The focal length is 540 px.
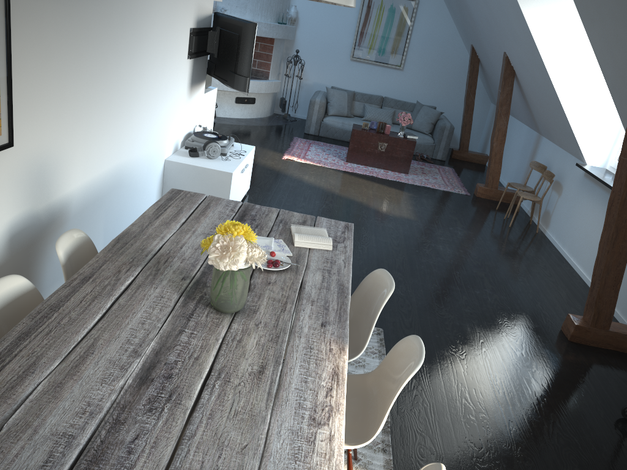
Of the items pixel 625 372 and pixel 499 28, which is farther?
pixel 499 28

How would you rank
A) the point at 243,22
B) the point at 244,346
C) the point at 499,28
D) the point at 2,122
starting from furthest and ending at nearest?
the point at 499,28
the point at 243,22
the point at 2,122
the point at 244,346

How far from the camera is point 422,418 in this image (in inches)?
117

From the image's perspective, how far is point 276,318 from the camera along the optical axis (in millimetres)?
2152

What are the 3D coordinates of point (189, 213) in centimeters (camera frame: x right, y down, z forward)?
(-68, -12, 298)

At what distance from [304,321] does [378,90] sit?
27.9 ft

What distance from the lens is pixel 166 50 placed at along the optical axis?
423 centimetres

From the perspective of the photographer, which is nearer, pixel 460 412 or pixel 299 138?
pixel 460 412

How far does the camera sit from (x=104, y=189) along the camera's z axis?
3576mm

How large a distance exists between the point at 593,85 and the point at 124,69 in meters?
4.44

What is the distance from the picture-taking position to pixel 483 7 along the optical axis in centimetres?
671

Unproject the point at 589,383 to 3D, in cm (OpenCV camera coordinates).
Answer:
(183, 98, 359)

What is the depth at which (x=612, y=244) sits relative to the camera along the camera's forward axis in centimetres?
378

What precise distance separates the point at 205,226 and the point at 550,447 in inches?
86.7

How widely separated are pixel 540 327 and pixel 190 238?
2.89 meters

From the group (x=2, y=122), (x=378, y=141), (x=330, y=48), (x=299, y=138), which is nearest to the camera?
(x=2, y=122)

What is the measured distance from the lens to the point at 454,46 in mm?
9626

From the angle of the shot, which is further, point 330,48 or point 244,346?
point 330,48

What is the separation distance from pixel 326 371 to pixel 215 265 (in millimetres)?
541

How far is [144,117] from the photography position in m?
4.04

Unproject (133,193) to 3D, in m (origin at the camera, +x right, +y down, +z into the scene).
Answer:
(-1.37, -0.32, 4.13)

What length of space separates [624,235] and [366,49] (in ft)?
22.8

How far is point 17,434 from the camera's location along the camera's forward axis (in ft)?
4.62
